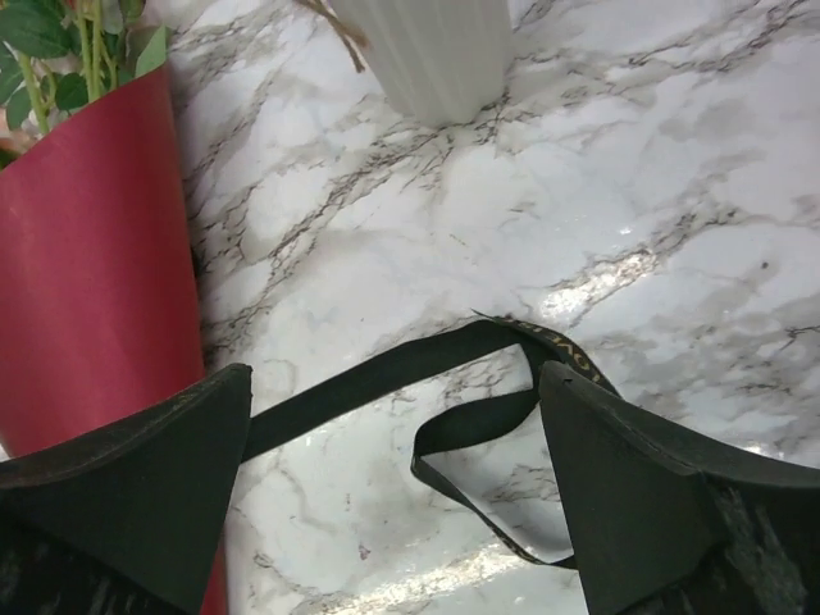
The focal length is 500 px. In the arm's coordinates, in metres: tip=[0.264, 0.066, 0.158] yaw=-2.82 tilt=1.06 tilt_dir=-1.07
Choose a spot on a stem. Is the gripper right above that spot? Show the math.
Stem: at (23, 60)
Where the gripper would land: (480, 383)
Offset right in the picture ≈ -0.297 m
Offset up in the picture ≈ 0.224 m
Picture right, in the arm's axes = (cos(yaw), sin(yaw)) = (cos(-2.82), sin(-2.82)) = (-0.949, -0.316)
Picture up, in the arm's axes = (-sin(yaw), cos(yaw)) = (0.316, -0.949)
Move = offset right × picture right + offset up × picture up = -0.297 × (-0.949, -0.316) + 0.224 × (0.316, -0.949) = (0.353, -0.119) m
New position = tip + move = (0.264, 0.066) + (0.353, -0.119) = (0.617, -0.053) m
Length of the move = √(0.353² + (-0.119)²) = 0.373 m
Lined up (within 0.02 m)? 0.373 ≥ 0.02, so no
